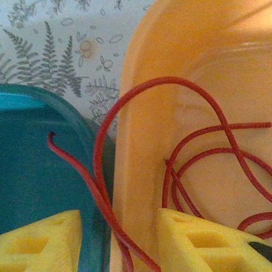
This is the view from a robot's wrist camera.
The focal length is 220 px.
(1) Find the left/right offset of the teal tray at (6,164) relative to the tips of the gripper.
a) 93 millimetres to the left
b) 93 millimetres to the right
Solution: a
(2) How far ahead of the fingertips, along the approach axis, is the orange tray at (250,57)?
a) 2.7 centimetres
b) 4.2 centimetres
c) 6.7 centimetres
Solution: c
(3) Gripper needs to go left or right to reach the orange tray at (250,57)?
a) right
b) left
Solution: a
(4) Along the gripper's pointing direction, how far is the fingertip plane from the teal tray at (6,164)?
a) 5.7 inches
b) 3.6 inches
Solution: b
